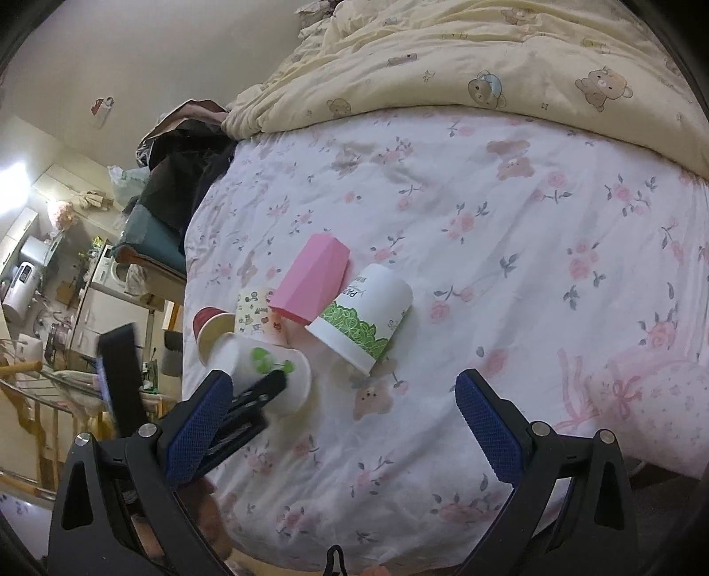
Depth estimate for the spot at (329, 369), please. Tell me briefly.
=> 28.4 centimeters from the camera.
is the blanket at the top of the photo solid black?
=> no, it's pale yellow with bears
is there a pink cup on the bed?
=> yes, a pink cup with angled sides is lying on the bed.
Is the spot at (145, 372) or the spot at (140, 198) the nearer one? Tell me briefly.
=> The spot at (140, 198) is closest.
The floral bed sheet at (488, 222) is how far from the camera? Tell me briefly.
=> 22.5 centimeters from the camera.
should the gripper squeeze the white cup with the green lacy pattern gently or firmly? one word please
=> gently
